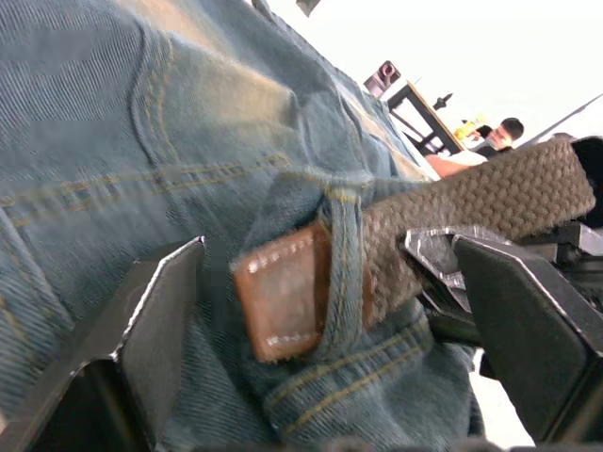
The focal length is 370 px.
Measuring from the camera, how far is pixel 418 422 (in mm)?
118

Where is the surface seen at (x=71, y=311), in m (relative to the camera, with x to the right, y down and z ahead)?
(-0.050, 0.019, 0.081)

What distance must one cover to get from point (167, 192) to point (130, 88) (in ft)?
0.14

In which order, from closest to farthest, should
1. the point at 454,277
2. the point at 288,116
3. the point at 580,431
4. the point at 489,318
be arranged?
1. the point at 580,431
2. the point at 489,318
3. the point at 454,277
4. the point at 288,116

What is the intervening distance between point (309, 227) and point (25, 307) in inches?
2.73

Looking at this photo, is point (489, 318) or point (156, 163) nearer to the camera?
point (489, 318)

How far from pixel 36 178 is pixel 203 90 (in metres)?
0.10

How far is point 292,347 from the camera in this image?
0.10 m

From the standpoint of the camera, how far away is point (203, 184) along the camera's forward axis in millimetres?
135

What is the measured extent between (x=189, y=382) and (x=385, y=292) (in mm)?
60

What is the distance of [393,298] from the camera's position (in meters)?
0.11

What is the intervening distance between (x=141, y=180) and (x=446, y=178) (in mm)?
106

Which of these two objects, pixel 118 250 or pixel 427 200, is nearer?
pixel 118 250

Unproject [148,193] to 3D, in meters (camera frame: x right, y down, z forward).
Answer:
(-0.048, -0.010, 0.116)

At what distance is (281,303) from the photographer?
0.10 metres

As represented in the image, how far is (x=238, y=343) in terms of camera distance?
0.10 metres

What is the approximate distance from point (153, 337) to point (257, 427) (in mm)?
43

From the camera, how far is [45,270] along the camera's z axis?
0.267ft

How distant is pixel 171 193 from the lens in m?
0.12

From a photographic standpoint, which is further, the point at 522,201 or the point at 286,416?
the point at 522,201

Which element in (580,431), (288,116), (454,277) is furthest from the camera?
(288,116)

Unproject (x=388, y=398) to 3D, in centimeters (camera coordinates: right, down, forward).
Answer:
(2.8, 5.4, 11.5)

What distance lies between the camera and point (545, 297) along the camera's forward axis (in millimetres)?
69
